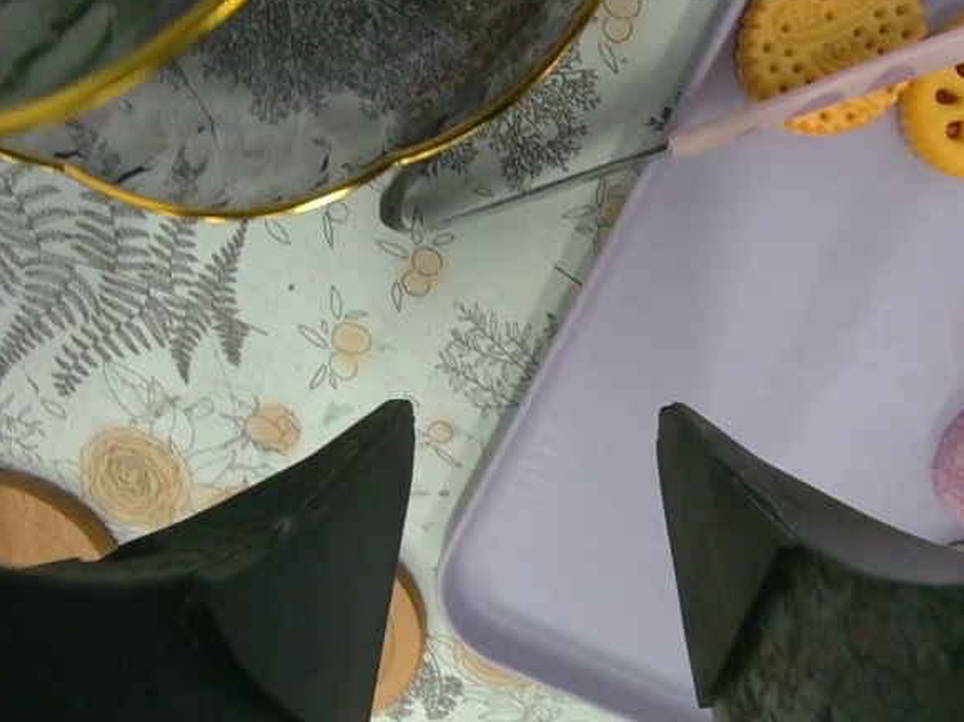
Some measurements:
### How far across, left or right, is the lilac tray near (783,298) from the jaws? Use a full sentence.
With respect to the gripper tips, the lateral displacement of the lilac tray is 77 mm to the right.

### how far do I still have to push forward to be even with the lilac tray
Use a full sentence.
For the fingertips to be even with the lilac tray, the arm must advance 69 mm.

